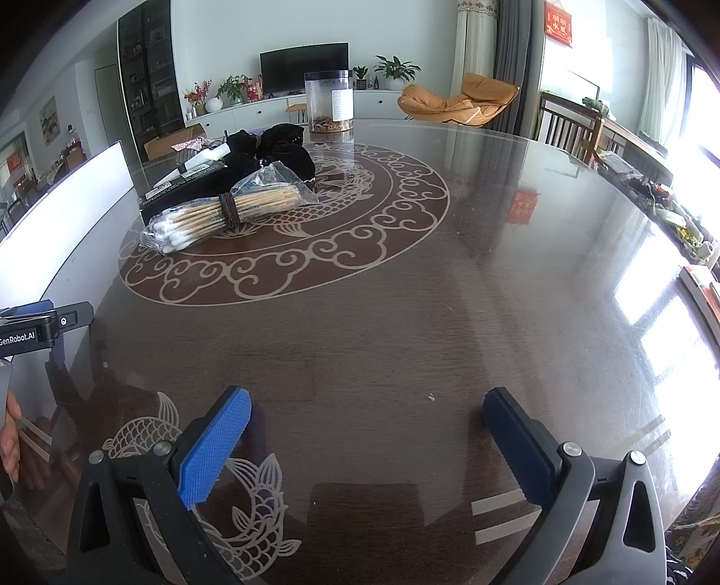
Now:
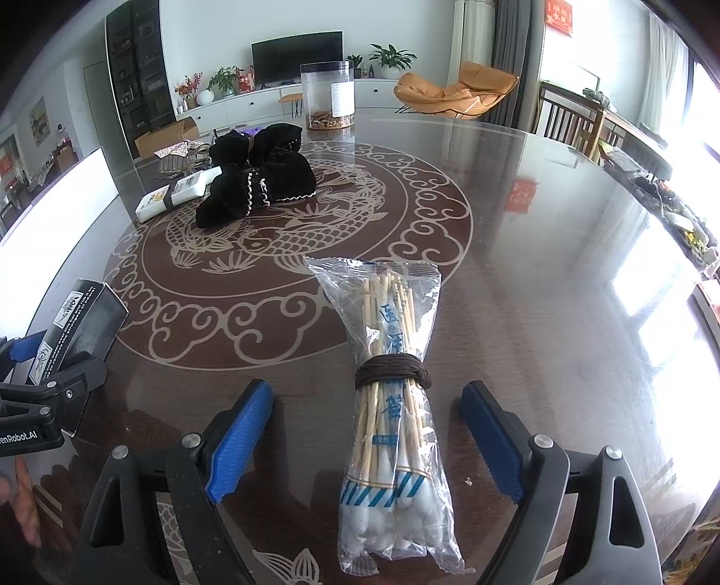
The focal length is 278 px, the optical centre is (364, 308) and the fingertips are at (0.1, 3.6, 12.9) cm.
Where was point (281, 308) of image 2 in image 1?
[276, 260]
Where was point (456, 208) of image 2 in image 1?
[436, 191]
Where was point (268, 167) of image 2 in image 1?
[273, 155]
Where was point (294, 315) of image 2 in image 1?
[286, 264]
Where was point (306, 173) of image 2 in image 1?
[306, 160]
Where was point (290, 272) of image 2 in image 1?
[286, 235]
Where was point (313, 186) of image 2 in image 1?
[312, 174]
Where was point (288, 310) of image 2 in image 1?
[282, 261]
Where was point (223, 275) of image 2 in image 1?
[229, 239]
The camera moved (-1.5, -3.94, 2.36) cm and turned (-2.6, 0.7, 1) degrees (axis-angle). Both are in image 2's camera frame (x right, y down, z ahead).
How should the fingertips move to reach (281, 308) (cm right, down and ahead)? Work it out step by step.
Match in image 1: (276, 260)
Lens distortion: small
Corrected for the turn = (276, 260) rotated by (2.6, -0.7, -1) degrees = (271, 248)
Disparity in y = 248 - 308 = -60 px
Pixels from centre = 248 - 308 = -60 px
Depth = (focal length · move down - pixels from centre · move ahead) / disparity = (278 · (-3.94) - (-60) · 2.36) / (-60) = (-1095.32 - (-141.6)) / (-60) = -953.72 / (-60) = 15.9 cm
Right of the camera = (x - centre x) · depth / focal length = (281 - 364) · 15.9 / 278 = -4.7 cm
Down from the camera = (y - centre y) · depth / focal length = (308 - 308) · 15.9 / 278 = 0.0 cm
From the fingertips = (right, down, depth) - fingertips = (-4.7, 0.0, 15.9) - (0.1, 3.6, 12.9) = (-4.8, -3.6, 3.0) cm
If I closed now, would that point be between the fingertips? no
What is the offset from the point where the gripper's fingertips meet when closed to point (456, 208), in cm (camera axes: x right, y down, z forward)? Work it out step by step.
Match in image 1: (436, 191)
Lens distortion: too large to triangulate
Depth ≈ 22.0 cm
Right of the camera ≈ 8.0 cm
Down from the camera ≈ -8.6 cm
From the fingertips = (right, down, depth) - fingertips = (8.0, -8.6, 22.0) - (0.1, 3.6, 12.9) = (7.9, -12.2, 9.1) cm
If I closed now, would that point be between the fingertips? no
